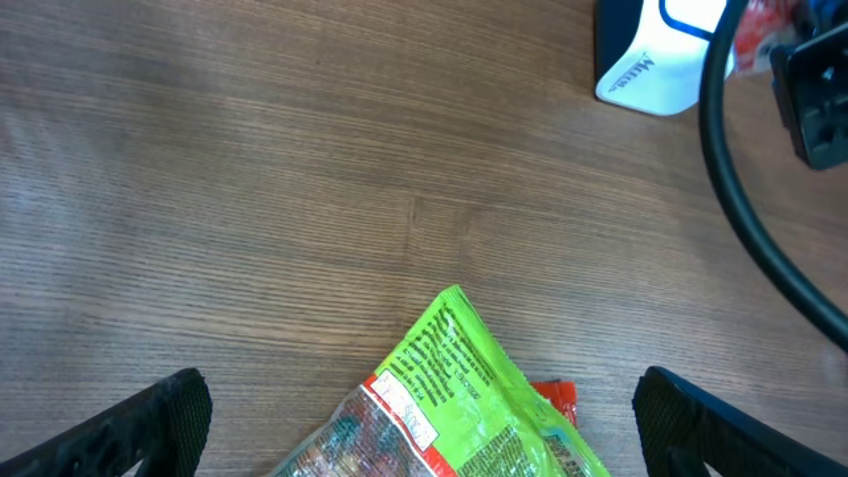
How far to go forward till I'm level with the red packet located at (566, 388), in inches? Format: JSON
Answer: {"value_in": 5}
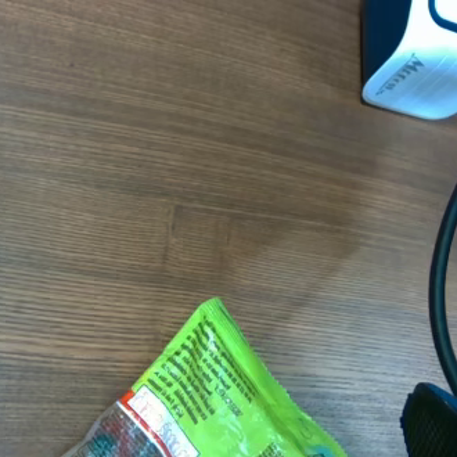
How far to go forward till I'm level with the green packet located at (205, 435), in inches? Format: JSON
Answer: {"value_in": 4}
